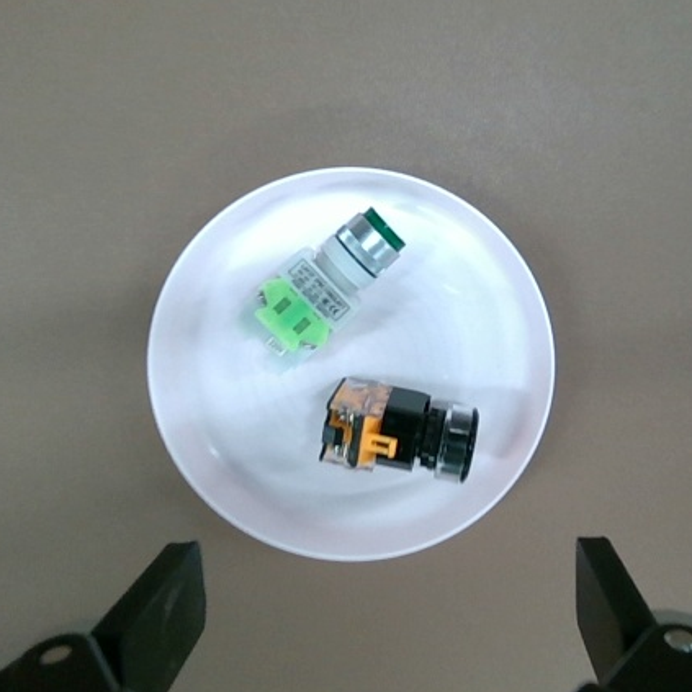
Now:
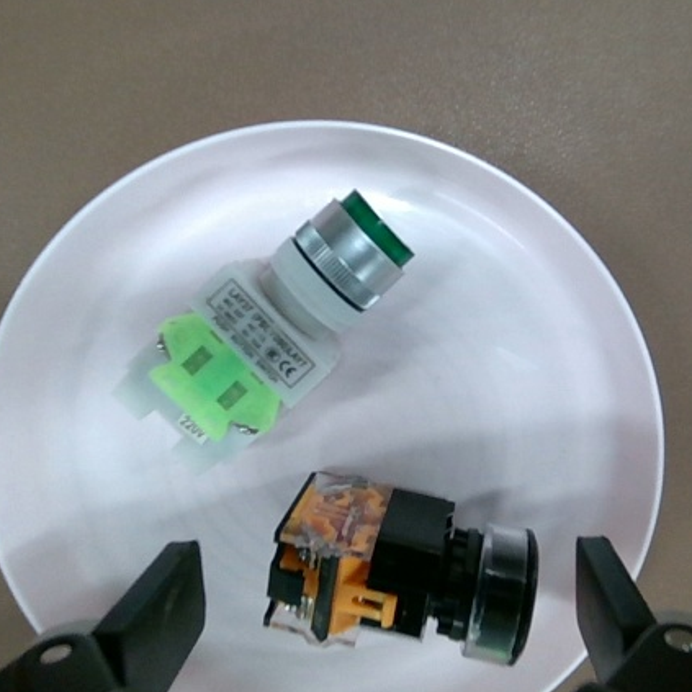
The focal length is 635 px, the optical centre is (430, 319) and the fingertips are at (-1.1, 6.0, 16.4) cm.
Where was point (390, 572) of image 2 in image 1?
[393, 427]
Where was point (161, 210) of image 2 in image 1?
[254, 218]
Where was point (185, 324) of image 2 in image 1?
[276, 284]
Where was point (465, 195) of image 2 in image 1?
[437, 208]
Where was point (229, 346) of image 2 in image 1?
[301, 297]
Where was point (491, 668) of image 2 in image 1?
[450, 486]
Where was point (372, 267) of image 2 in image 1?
[381, 252]
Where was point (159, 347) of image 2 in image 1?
[260, 298]
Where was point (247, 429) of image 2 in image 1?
[310, 345]
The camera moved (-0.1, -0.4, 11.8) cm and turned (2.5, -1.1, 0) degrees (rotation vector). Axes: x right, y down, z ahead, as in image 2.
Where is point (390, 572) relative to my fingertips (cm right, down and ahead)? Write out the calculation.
Match in image 1: (393, 427)
Lens distortion: small
Corrected for the turn = (393, 427) rotated by (-2.5, 1.1, 0) degrees = (405, 456)
Shift in y = 456 - 572 = -116 px
Pixels from centre = 456 - 319 = 137 px
Depth = (focal length * move down - pixels from centre * move ahead) / shift = (635 * (-0.4) - 137 * 11.8) / (-116) = (-254 - 1616.6) / (-116) = -1870.6 / (-116) = 16.1 cm
Right of the camera = (x - centre x) * depth / focal length = (390 - 430) * 16.1 / 635 = -1.0 cm
Down from the camera = (y - centre y) * depth / focal length = (572 - 319) * 16.1 / 635 = 6.4 cm
Offset = (right, down, depth) - fingertips = (-1.0, 6.4, 16.1) - (-1.1, 6.0, 16.4) = (0.1, 0.4, -0.3) cm
Between the fingers? yes
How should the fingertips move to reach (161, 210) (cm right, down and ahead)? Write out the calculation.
Match in image 1: (254, 218)
Lens distortion: small
Corrected for the turn = (254, 218) rotated by (-2.5, 1.1, 0) degrees = (268, 247)
Shift in x = 268 - 161 = 107 px
Pixels from centre = 268 - 430 = -162 px
Depth = (focal length * move right - pixels from centre * move ahead) / shift = (635 * (-0.1) - (-162) * 11.8) / 107 = (-63.5 - (-1911.6)) / 107 = 1848.1 / 107 = 17.3 cm
Right of the camera = (x - centre x) * depth / focal length = (161 - 430) * 17.3 / 635 = -7.3 cm
Down from the camera = (y - centre y) * depth / focal length = (210 - 319) * 17.3 / 635 = -3.0 cm
Offset = (right, down, depth) - fingertips = (-7.3, -3.0, 17.3) - (-1.1, 6.0, 16.4) = (-6.2, -9.0, 0.9) cm
Between the fingers? no
